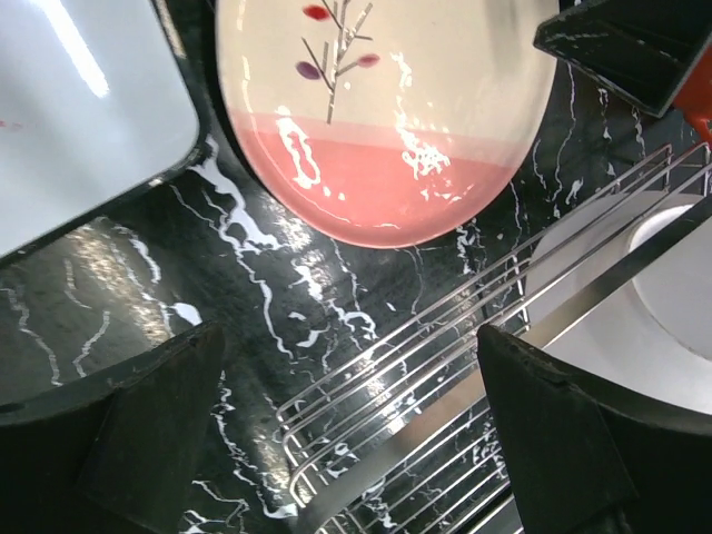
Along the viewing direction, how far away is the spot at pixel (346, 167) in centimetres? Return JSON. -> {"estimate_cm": 24.3}
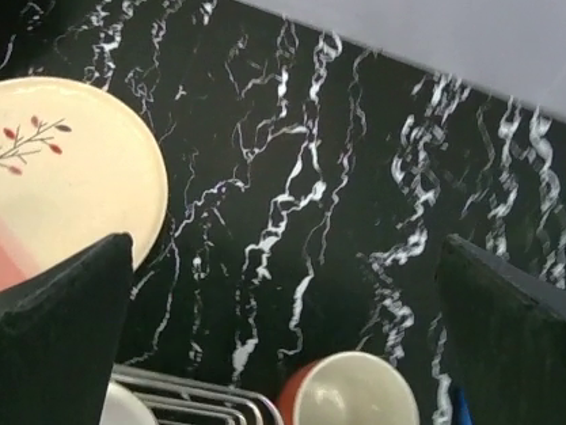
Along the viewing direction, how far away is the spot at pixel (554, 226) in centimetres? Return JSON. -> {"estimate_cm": 55.2}
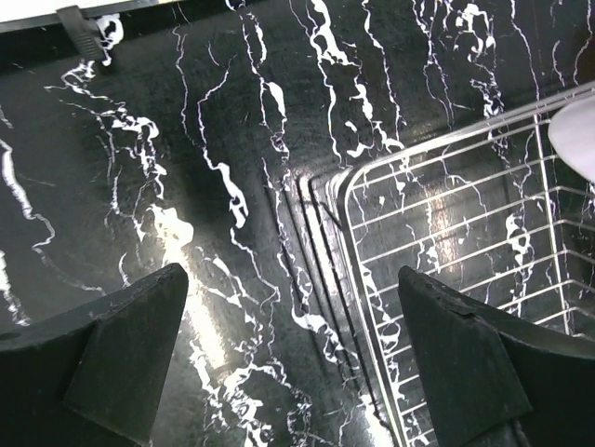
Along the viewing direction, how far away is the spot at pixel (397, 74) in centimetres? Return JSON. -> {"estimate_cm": 29.9}
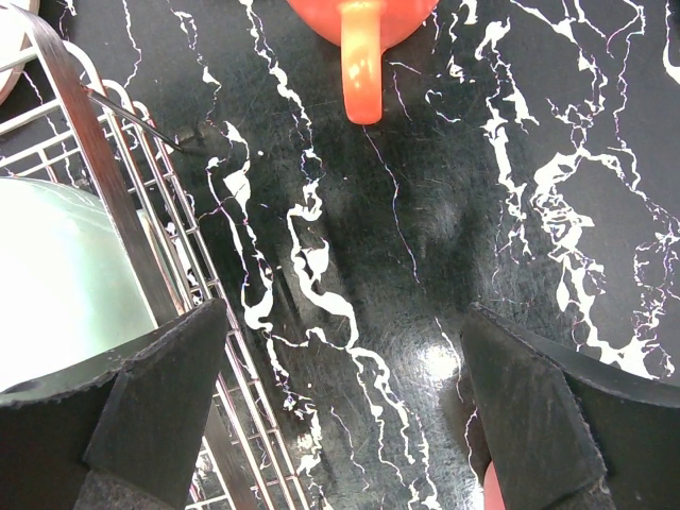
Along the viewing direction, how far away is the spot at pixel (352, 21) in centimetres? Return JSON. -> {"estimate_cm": 13.5}
